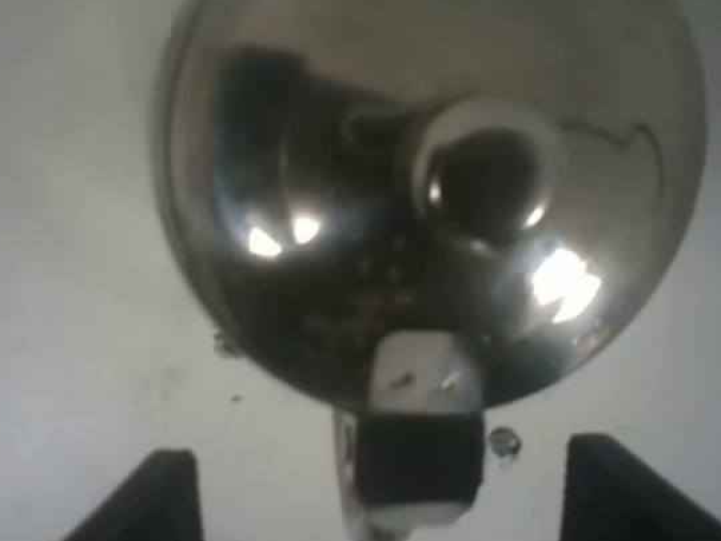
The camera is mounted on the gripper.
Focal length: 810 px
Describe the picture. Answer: A blurry close view shows a shiny, rounded metal object with a knob on top and a black part at its lower edge, on a pale surface, with dark gripper tips at the bottom corners.
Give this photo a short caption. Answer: Shiny metal dome with a knob
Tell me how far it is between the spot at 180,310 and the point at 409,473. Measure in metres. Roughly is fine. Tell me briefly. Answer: Straight line: 0.11 m.
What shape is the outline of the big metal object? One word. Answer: Round
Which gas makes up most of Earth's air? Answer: Nitrogen
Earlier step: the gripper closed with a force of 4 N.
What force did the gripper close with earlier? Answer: The gripper closed with a force of 4 N.
